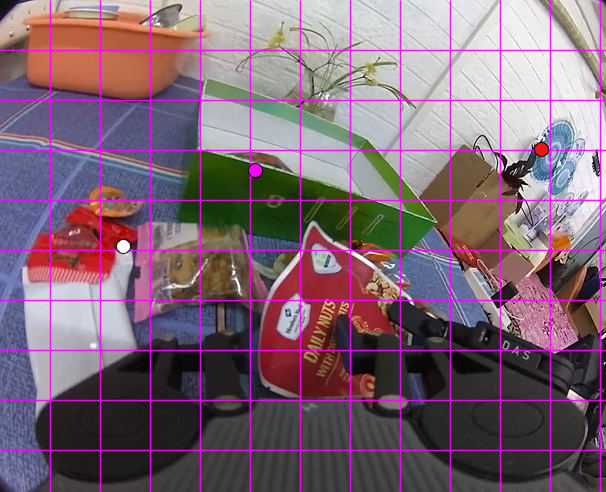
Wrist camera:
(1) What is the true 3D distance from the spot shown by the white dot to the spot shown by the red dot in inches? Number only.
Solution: 49.8
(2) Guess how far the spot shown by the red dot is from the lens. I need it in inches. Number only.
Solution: 30.7
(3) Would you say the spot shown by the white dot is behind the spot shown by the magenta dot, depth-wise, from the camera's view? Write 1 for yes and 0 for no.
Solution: 0
